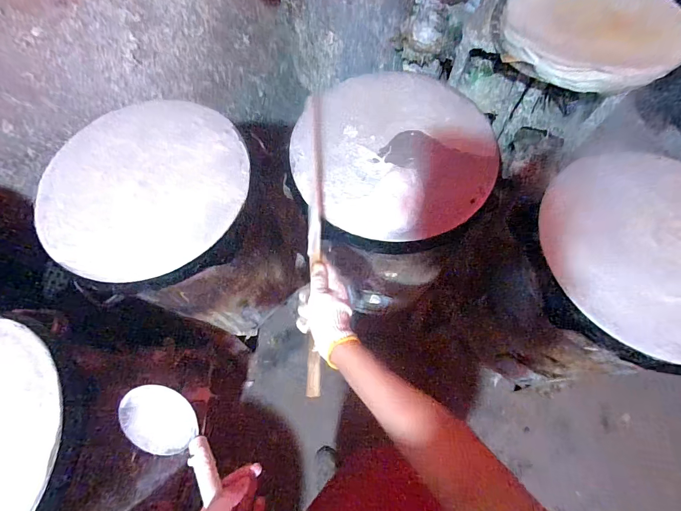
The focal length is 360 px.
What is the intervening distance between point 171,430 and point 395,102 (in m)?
0.647

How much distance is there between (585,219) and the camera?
61.0cm

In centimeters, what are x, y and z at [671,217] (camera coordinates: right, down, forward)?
(53.3, -6.2, 57.7)

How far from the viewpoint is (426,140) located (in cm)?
64.6

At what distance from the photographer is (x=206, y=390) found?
37.70 inches

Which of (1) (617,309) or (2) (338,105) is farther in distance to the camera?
(2) (338,105)

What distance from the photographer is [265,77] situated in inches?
49.91

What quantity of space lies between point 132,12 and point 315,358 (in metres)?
0.985

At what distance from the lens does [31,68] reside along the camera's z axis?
0.862 metres

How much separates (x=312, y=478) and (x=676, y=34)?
1472 millimetres

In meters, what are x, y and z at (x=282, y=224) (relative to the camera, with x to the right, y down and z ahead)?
(-0.145, -0.077, 0.901)

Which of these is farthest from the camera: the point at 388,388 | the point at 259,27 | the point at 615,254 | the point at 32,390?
the point at 259,27

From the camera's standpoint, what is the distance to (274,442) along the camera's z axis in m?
1.205

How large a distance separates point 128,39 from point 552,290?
45.04 inches

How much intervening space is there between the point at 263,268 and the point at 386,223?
35.3cm

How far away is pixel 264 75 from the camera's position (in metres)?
1.263

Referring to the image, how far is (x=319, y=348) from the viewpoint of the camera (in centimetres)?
47.5

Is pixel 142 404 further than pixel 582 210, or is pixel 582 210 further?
pixel 582 210

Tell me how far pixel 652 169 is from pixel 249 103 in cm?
118.6

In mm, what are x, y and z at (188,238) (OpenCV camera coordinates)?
(-250, -28, 591)

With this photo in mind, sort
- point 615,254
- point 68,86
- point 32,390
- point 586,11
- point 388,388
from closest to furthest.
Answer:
point 388,388
point 32,390
point 615,254
point 586,11
point 68,86

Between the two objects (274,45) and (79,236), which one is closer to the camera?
(79,236)

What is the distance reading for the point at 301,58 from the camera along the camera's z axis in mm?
1023
